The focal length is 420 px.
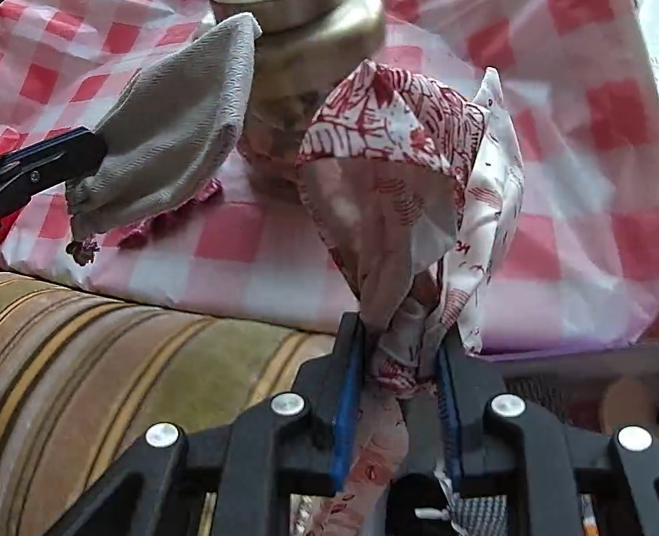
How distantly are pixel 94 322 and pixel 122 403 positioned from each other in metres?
0.087

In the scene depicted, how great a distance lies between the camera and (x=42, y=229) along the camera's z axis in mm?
390

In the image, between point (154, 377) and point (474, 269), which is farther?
point (154, 377)

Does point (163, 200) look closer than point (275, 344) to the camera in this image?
Yes

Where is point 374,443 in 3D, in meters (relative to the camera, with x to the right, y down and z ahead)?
(0.012, 0.053, 0.119)

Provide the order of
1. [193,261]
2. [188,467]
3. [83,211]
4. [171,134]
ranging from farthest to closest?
[193,261], [83,211], [171,134], [188,467]

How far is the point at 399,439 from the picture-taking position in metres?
0.118

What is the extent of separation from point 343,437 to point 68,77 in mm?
694

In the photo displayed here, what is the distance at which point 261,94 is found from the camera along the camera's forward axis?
0.240 m

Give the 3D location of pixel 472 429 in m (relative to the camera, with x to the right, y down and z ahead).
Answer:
(0.026, 0.032, 0.074)

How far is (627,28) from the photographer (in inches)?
9.08

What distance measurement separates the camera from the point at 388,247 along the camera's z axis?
0.088 m

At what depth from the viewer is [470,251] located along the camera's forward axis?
107mm

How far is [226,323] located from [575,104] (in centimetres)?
32.4

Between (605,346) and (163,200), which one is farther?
(605,346)

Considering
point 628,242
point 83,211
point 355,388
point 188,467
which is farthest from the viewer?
point 628,242

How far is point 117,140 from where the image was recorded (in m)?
0.171

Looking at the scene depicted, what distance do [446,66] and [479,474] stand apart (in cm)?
41.5

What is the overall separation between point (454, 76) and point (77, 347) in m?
0.406

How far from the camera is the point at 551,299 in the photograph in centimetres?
26.2

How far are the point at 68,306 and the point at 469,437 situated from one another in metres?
0.319

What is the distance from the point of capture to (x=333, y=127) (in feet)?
0.260

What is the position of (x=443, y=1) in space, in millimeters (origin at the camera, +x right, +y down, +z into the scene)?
(119, -297, 390)
